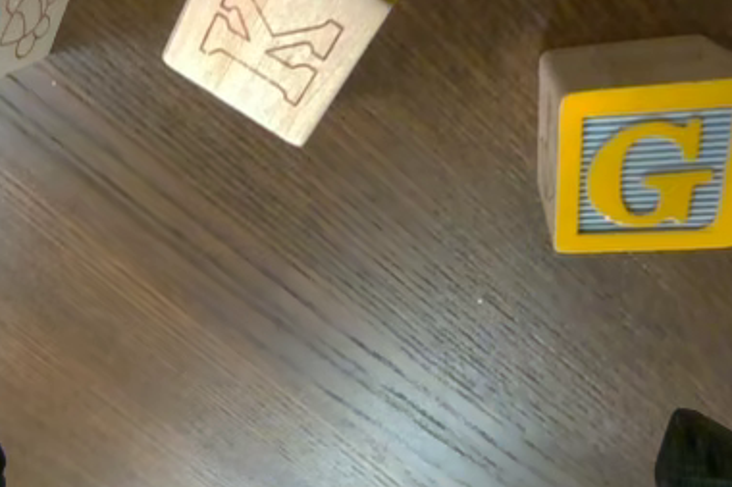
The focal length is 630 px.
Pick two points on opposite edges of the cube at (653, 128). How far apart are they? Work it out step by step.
True size ≈ 3.9 cm
Edges: (651, 42), (657, 249)
Apparent size = √((657 - 651)² + (249 - 42)²) = 207 px
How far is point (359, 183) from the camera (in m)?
0.149
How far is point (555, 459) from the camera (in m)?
0.178
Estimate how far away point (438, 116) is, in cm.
13.7
